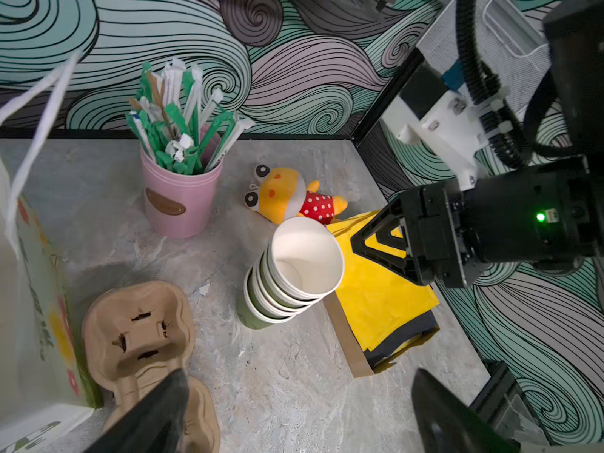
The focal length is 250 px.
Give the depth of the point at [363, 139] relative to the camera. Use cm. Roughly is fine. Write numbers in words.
eighty-seven centimetres
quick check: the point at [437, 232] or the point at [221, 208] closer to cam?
the point at [437, 232]
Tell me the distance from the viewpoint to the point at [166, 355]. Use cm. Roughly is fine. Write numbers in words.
thirty-one centimetres
